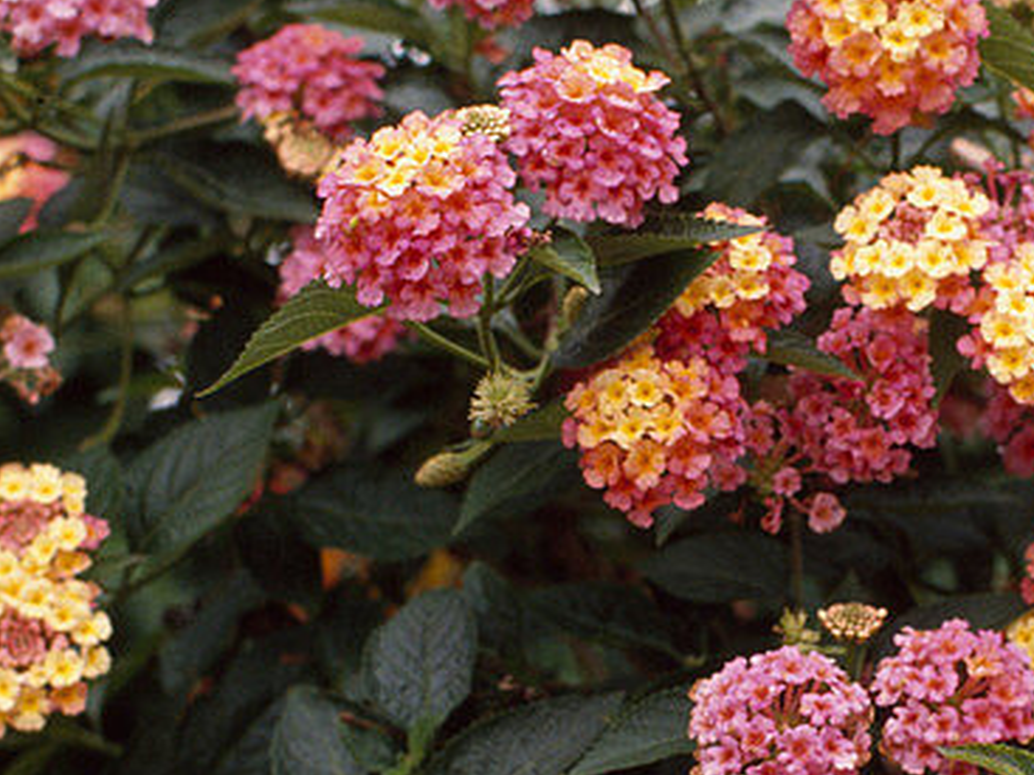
* **viewer distance to the yellow flower cluster @ [23, 601]:** 596 millimetres.
* **camera range to the pink flower cluster @ [779, 731]:** 541 millimetres.
